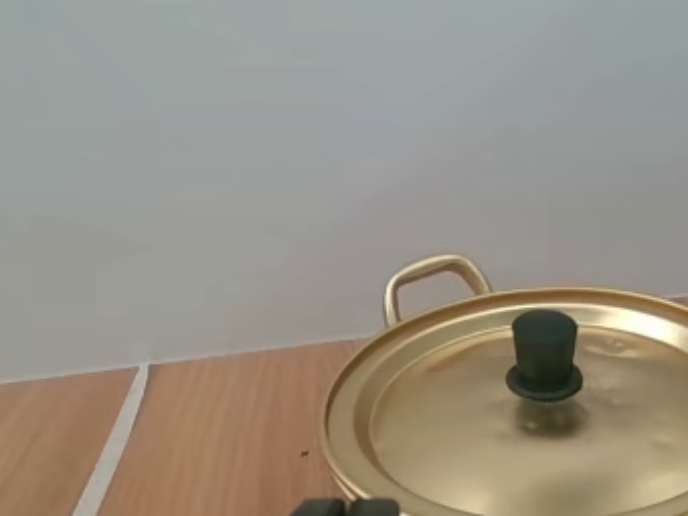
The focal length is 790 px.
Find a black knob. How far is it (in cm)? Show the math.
Location: (543, 375)
Endpoints: (544, 310), (544, 401)
Apparent span = 401 - 310 = 91 px
Actual span ≈ 3.3 cm
Depth = focal length · actual span / apparent span = 790 · 3.3 / 91 = 28.6 cm
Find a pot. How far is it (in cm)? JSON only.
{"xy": [573, 446], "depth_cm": 26.2}
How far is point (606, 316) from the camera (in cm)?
34.7
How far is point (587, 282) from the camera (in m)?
0.50
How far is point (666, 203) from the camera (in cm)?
48.0
